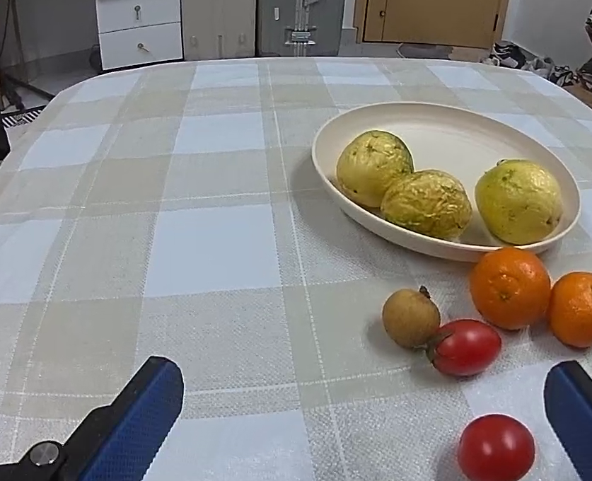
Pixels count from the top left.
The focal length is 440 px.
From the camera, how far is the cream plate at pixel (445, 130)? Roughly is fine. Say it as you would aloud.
Forty-three centimetres

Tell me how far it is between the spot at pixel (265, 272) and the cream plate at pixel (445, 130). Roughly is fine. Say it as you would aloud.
Twenty-seven centimetres

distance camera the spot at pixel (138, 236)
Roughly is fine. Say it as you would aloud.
Thirty-two centimetres

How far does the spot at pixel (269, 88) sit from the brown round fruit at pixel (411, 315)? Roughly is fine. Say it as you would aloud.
Forty centimetres

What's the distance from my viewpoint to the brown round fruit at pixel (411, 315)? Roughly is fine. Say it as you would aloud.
Twenty-three centimetres

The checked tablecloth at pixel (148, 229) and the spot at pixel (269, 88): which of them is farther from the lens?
The spot at pixel (269, 88)

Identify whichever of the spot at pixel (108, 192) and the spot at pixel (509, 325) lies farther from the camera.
The spot at pixel (108, 192)

